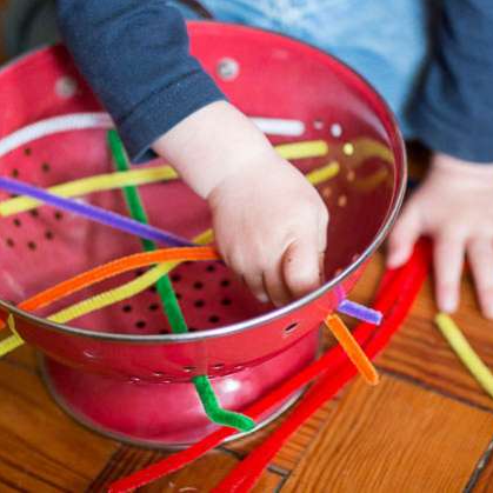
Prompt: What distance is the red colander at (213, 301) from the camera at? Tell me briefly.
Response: The red colander at (213, 301) sits 81 cm from the camera.

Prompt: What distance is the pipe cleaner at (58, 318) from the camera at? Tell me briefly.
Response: The distance between the lens and the pipe cleaner at (58, 318) is 73 cm.

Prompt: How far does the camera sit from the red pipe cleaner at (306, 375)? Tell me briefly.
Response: Along the camera's viewing axis, the red pipe cleaner at (306, 375) is 77 cm out.

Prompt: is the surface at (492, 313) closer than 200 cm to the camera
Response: Yes

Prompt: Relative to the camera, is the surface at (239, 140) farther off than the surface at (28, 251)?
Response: No

